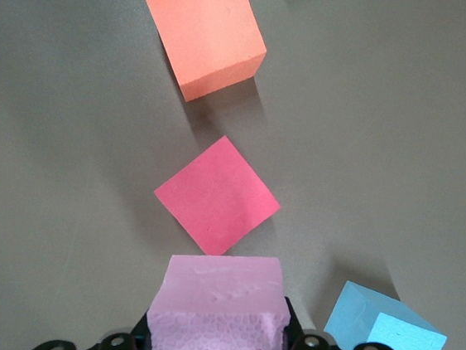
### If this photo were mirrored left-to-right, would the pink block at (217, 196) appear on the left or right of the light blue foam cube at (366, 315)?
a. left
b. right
b

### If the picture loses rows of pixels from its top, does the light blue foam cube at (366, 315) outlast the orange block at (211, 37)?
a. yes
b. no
a

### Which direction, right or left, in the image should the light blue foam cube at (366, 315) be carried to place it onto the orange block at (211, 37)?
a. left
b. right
a

